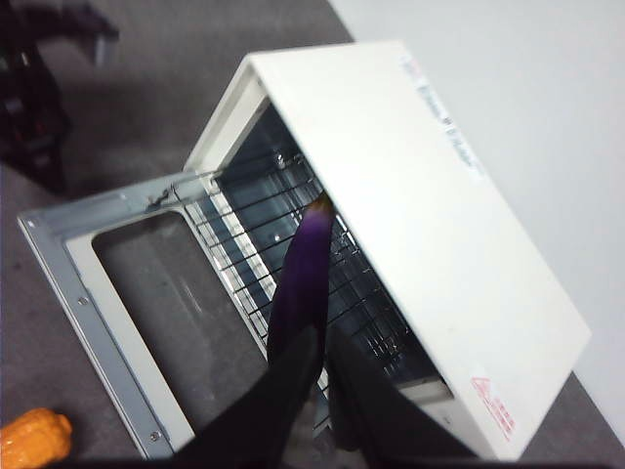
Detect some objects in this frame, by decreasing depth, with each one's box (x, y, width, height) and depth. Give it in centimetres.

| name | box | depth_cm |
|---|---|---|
| white toaster oven | [20, 42, 569, 417] | 43.6 |
| orange pumpkin | [0, 408, 72, 61] | 30.4 |

